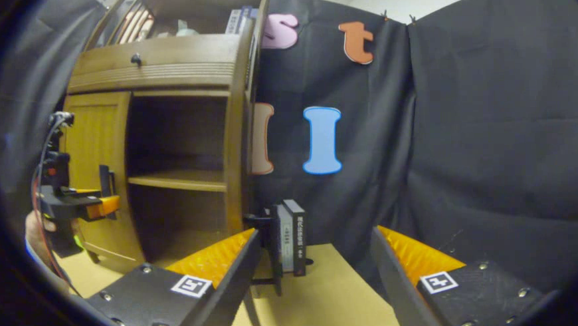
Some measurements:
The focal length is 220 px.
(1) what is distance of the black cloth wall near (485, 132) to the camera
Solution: 49.8 cm.
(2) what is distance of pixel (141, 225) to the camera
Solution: 67.4 cm.
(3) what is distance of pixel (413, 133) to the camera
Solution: 85.0 cm.
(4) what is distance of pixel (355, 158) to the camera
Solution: 83.8 cm.
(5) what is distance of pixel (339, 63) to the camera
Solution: 80.8 cm.
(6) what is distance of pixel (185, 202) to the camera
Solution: 75.6 cm.
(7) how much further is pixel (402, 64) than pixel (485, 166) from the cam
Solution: 32.5 cm.
